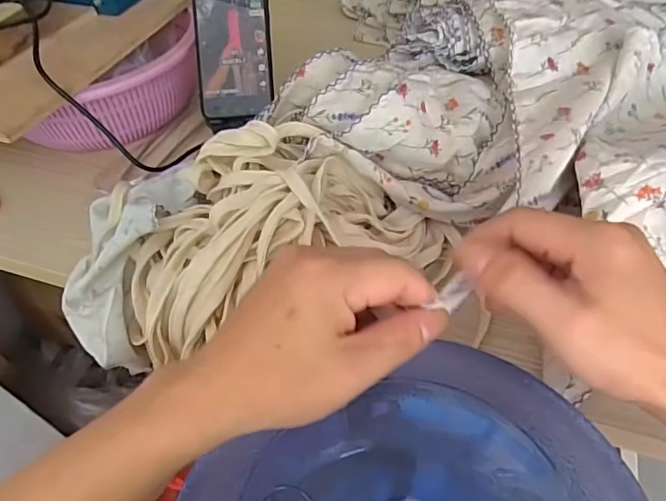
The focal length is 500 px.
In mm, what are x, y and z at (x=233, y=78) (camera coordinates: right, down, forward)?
(-102, -175, 511)

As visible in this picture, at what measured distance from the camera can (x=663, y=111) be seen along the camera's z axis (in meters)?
0.427

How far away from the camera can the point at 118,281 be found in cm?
40.0

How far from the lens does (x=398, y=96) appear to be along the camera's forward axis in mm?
366

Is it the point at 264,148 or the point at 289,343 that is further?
the point at 264,148

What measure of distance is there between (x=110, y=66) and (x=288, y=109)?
21.6 centimetres

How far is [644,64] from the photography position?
41.2 centimetres

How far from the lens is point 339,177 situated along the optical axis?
0.406 meters

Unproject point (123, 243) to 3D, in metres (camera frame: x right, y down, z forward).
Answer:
(-0.161, -0.005, 0.386)

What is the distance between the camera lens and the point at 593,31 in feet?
1.419

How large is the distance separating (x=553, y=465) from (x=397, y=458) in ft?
0.268

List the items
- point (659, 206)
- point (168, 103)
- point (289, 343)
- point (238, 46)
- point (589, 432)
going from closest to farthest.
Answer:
point (289, 343), point (589, 432), point (659, 206), point (238, 46), point (168, 103)

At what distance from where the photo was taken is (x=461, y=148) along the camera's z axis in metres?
0.376

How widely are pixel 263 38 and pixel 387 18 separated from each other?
243 mm

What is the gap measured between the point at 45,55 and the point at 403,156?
1.155ft

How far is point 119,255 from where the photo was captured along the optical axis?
0.393 meters

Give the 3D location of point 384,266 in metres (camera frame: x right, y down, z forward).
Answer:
(0.025, 0.008, 0.246)

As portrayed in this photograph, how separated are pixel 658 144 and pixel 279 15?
587mm

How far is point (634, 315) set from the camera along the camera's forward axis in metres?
0.224

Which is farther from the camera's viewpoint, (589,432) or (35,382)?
(35,382)

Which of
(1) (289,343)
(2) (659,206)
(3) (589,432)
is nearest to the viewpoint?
(1) (289,343)

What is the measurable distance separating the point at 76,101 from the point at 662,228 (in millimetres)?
495
